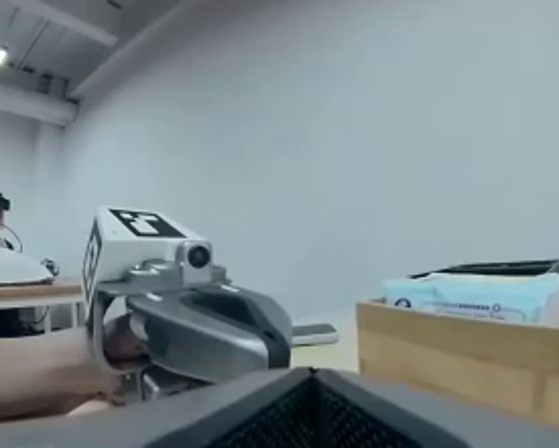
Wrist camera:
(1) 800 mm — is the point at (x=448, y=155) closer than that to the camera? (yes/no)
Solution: no
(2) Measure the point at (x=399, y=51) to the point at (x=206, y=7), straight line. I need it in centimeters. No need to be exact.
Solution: It comes to 134 cm.
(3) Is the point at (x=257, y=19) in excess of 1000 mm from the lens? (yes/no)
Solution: yes
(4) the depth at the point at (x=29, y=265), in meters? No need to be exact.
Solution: It's roughly 1.17 m from the lens.
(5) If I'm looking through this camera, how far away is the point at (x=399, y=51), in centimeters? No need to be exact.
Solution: Depth: 108 cm.
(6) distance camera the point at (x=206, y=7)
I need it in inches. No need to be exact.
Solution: Roughly 68 in from the viewpoint.
